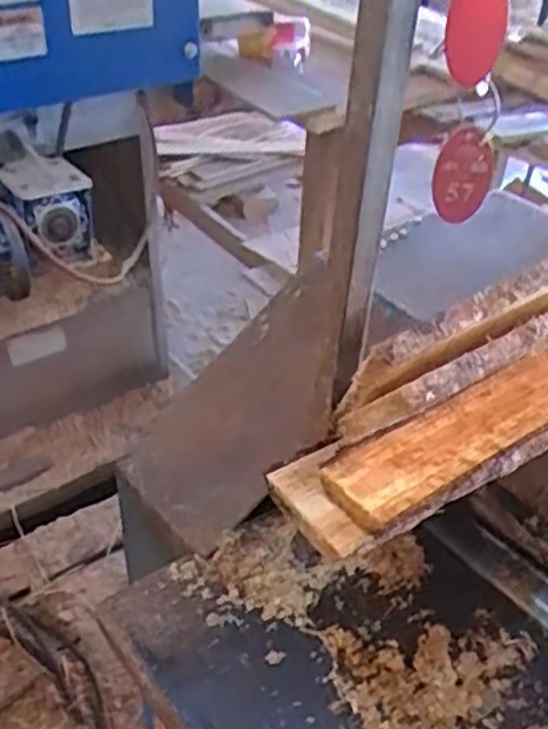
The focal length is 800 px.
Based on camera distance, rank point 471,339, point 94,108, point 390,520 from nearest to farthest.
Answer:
point 390,520 < point 471,339 < point 94,108

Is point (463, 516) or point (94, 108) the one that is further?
point (94, 108)

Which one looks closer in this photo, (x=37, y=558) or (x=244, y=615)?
(x=244, y=615)

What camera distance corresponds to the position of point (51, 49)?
46.14 inches

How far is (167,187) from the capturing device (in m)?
2.155

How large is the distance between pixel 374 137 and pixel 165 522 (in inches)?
12.92

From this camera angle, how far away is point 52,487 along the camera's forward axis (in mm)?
1697

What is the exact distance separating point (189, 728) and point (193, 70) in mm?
1143

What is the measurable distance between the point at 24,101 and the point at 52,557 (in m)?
0.836

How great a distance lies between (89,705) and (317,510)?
107.9 cm

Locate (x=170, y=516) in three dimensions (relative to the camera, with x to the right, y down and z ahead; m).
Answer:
(-0.077, 0.114, 0.588)

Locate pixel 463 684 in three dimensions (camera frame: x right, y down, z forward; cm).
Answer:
(11.8, 19.9, 47.5)

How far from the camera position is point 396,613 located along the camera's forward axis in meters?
0.522

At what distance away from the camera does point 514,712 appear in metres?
0.465

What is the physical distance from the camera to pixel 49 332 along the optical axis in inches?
65.23

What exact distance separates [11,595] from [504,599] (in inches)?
47.91

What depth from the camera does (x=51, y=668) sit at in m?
1.385

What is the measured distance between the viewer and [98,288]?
163.7 cm

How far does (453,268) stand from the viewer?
67.6cm

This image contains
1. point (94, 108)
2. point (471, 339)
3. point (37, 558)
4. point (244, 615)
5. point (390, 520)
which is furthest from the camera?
point (37, 558)

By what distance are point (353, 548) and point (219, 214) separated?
2.162 m

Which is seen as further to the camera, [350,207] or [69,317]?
[69,317]

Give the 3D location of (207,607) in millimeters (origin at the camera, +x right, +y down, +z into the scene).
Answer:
(-45, 164, 523)
